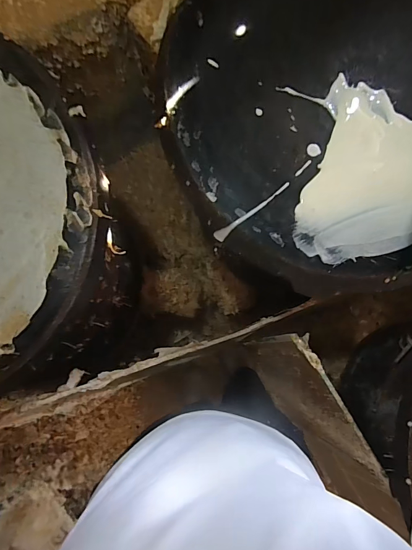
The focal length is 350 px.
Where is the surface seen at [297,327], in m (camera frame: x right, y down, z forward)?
(0.330, 0.194, 1.184)

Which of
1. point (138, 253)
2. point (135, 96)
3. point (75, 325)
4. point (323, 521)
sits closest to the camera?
point (323, 521)

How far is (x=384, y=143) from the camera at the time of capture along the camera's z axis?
0.55 m

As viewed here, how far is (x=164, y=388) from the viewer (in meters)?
1.24

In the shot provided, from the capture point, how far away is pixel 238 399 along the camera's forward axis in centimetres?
118.0

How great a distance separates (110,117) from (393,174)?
2.817 feet

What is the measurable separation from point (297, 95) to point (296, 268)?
268mm

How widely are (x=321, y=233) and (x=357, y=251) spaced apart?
0.07m

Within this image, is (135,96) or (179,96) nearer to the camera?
(179,96)

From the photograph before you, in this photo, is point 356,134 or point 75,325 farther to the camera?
point 75,325

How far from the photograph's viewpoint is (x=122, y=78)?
95.4 centimetres

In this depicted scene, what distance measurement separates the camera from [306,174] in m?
0.56

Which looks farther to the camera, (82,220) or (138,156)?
(138,156)

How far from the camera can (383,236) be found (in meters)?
0.54

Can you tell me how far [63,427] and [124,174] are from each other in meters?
0.85

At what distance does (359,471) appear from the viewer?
0.67 meters

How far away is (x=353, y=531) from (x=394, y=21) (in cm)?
73.3

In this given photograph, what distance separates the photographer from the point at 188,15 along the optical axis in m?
0.63

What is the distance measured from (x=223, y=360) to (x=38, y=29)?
0.95 meters

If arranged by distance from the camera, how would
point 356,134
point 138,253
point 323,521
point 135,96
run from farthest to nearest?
1. point 135,96
2. point 138,253
3. point 356,134
4. point 323,521

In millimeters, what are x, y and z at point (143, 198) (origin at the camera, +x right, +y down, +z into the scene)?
(-183, -227, 1203)

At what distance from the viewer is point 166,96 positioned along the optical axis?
609 mm

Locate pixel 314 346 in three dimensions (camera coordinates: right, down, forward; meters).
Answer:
(0.384, 0.254, 1.151)
